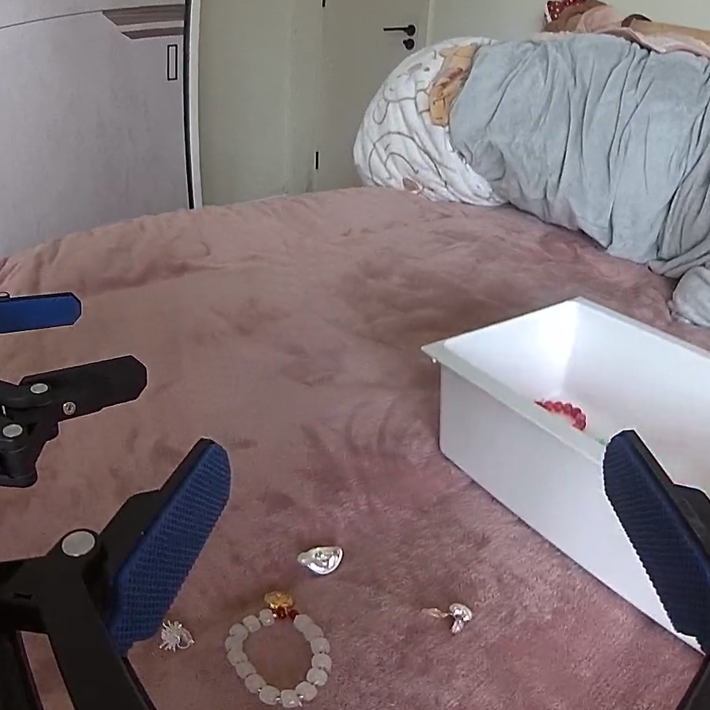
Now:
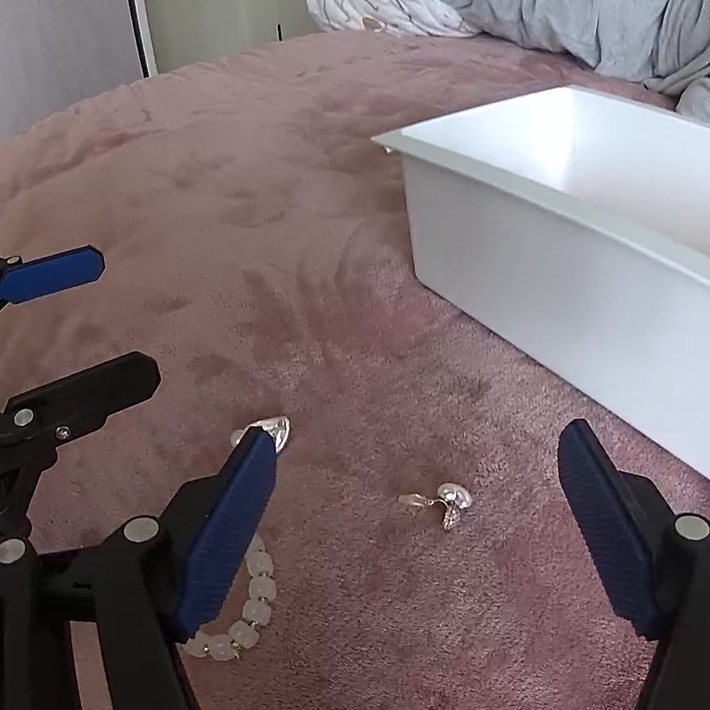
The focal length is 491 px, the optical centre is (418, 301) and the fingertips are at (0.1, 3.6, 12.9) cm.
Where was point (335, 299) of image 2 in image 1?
[377, 461]
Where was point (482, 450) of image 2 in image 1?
[482, 584]
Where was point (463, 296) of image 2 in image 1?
[475, 469]
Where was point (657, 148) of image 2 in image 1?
[640, 360]
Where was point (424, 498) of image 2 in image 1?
[439, 612]
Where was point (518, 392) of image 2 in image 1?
[510, 545]
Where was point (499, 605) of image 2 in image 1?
[485, 683]
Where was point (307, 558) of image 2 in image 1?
[354, 644]
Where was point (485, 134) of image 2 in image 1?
[504, 346]
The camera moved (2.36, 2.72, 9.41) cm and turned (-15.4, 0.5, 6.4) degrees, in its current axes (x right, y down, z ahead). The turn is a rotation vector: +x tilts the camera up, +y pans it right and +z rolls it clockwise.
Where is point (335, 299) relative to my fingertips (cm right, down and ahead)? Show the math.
Same point in image 1: (377, 461)
Lens distortion: small
Without the rotation = (377, 461) rotated by (15.4, -0.5, -6.4) degrees = (385, 328)
Parallax in x = 385 − 335 = 50 px
Pixels from centre = 385 − 418 = -33 px
Depth = (focal length × move right − pixels from centre × move ahead) ÷ parallax = (491 × 2.36 − (-33) × 9.41) ÷ 50 = (1158.76 − (-310.53)) ÷ 50 = 1469.29 ÷ 50 = 29.4 cm
Right of the camera = (x − centre x) × depth ÷ focal length = (335 − 418) × 29.4 ÷ 491 = -5.0 cm
Down from the camera = (y − centre y) × depth ÷ focal length = (299 − 301) × 29.4 ÷ 491 = -0.1 cm
From the fingertips = (right, down, depth) − fingertips = (-5.0, -0.1, 29.4) − (0.1, 3.6, 12.9) = (-5.1, -3.7, 16.5) cm
If I closed now, would that point be between the fingertips? no
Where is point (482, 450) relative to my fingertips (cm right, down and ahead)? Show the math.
Same point in image 1: (482, 584)
Lens distortion: too large to triangulate
Depth ≈ 20.5 cm
Right of the camera ≈ 2.8 cm
Down from the camera ≈ 6.5 cm
From the fingertips = (right, down, depth) − fingertips = (2.8, 6.5, 20.5) − (0.1, 3.6, 12.9) = (2.7, 2.9, 7.6) cm
If I closed now, would that point be between the fingertips? no
